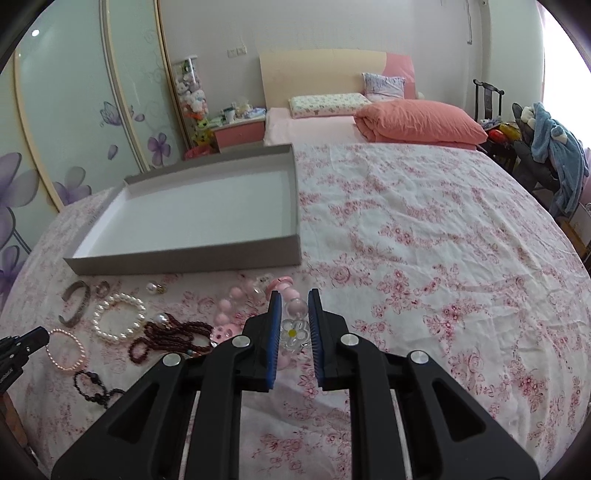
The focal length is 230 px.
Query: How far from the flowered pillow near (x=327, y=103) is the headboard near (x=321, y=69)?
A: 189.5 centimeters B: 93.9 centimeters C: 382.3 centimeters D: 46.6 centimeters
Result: D: 46.6 centimeters
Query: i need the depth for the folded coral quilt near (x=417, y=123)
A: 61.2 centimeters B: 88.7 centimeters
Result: B: 88.7 centimeters
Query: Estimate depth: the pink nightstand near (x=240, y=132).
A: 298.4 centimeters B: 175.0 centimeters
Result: B: 175.0 centimeters
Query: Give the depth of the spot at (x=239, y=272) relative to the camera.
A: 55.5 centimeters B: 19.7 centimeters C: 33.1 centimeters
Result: B: 19.7 centimeters
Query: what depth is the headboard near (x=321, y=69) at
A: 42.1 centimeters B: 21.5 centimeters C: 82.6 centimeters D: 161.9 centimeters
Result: D: 161.9 centimeters
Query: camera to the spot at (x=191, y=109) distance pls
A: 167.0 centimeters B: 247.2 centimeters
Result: A: 167.0 centimeters
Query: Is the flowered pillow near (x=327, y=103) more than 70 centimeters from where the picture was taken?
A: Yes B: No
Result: A: Yes
